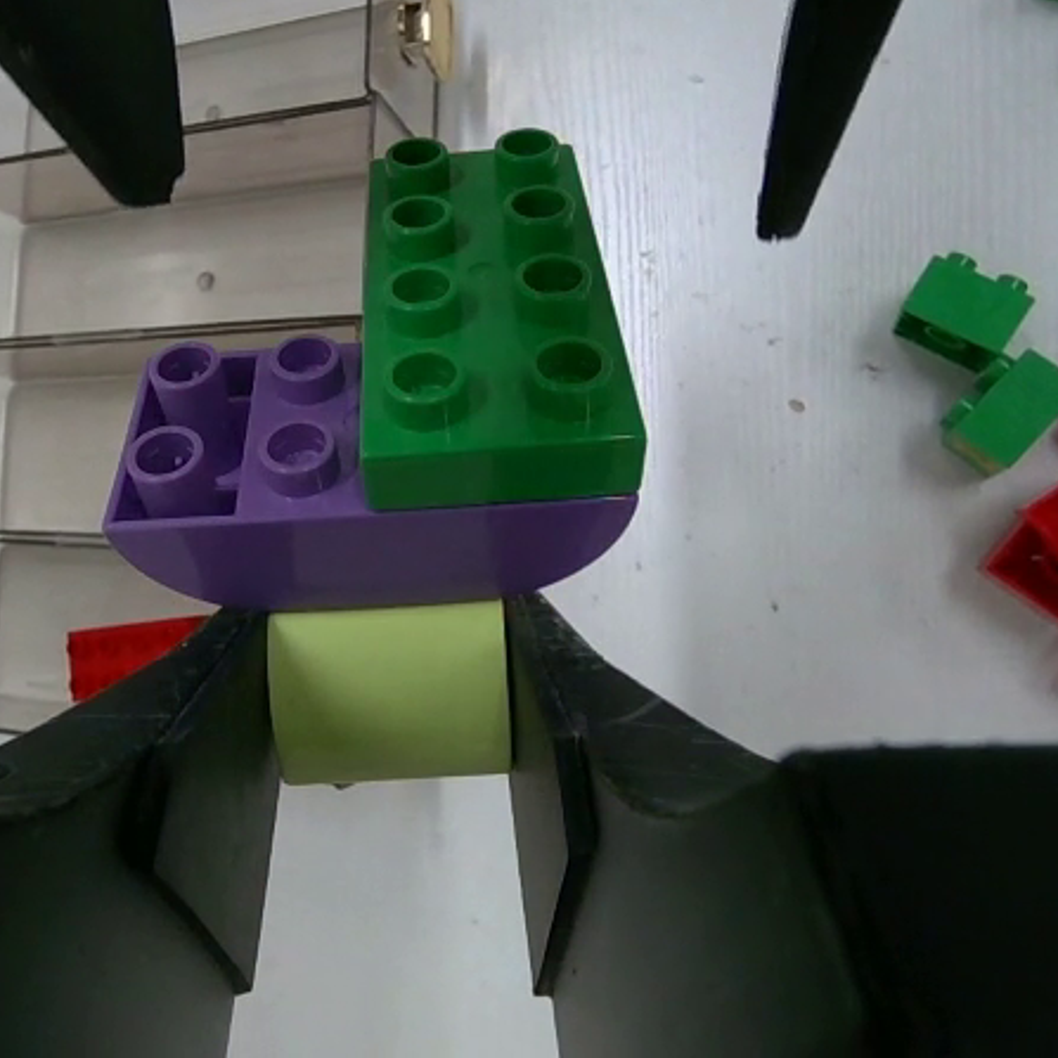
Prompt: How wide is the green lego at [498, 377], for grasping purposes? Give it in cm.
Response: 3.0 cm

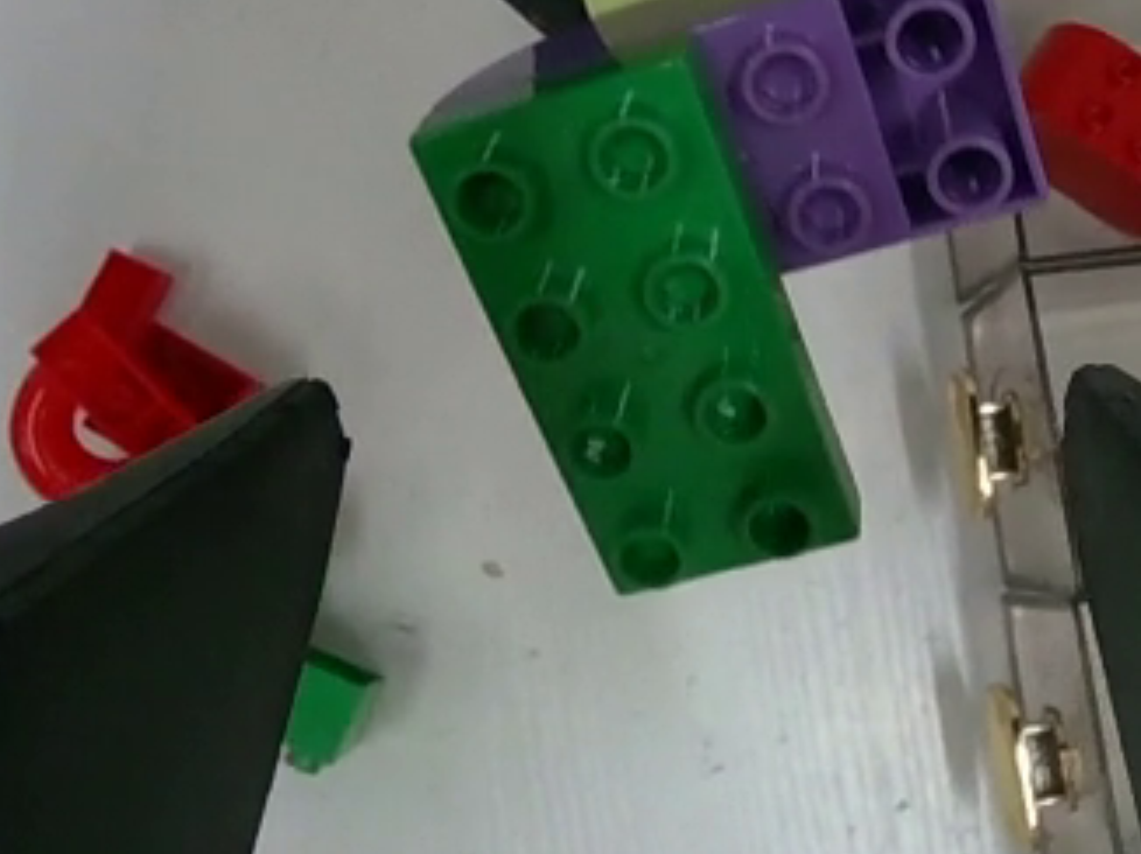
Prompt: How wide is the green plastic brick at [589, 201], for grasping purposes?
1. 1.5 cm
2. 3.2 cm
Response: 2. 3.2 cm

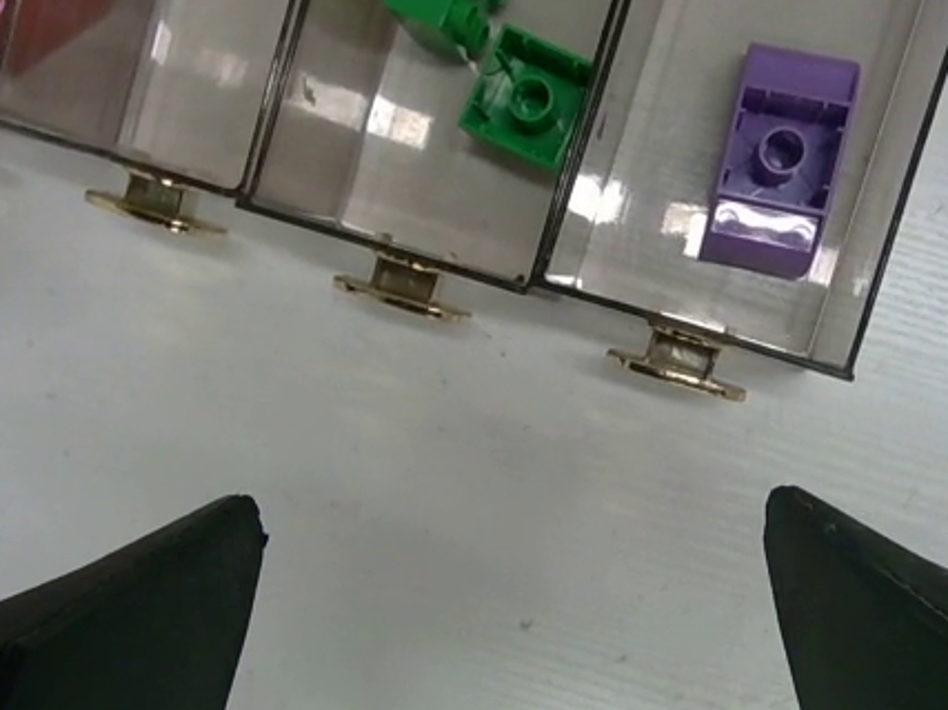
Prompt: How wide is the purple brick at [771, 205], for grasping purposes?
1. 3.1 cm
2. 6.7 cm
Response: 1. 3.1 cm

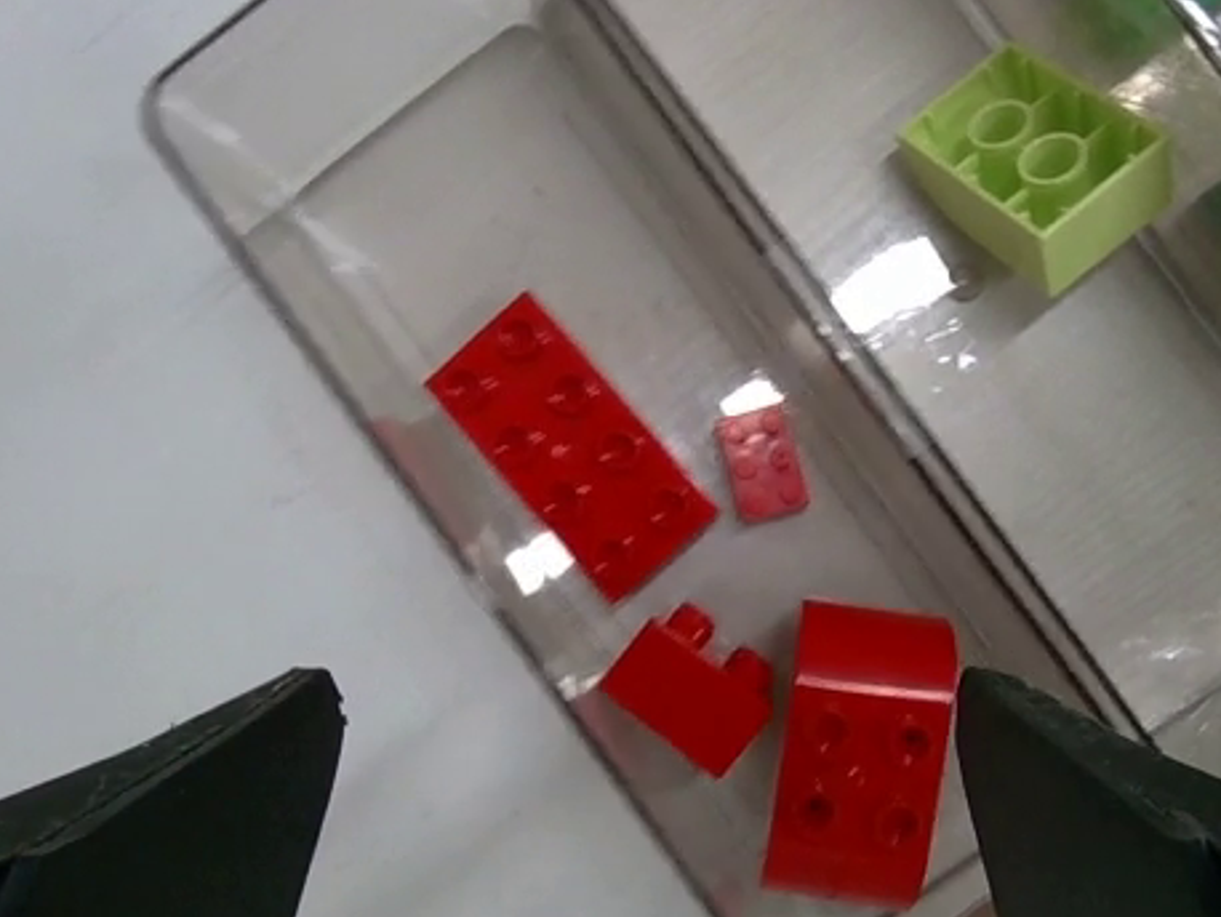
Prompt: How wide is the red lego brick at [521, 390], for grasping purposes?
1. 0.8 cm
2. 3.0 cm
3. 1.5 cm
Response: 2. 3.0 cm

